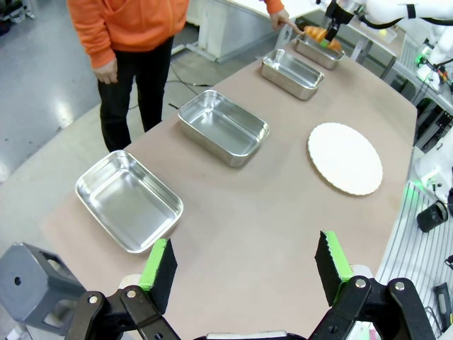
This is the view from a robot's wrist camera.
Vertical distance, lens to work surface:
0.450 m.
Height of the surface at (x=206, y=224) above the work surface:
0.000 m.
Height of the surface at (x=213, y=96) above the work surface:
0.048 m.
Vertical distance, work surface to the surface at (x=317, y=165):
0.016 m.
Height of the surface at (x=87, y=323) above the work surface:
0.353 m.
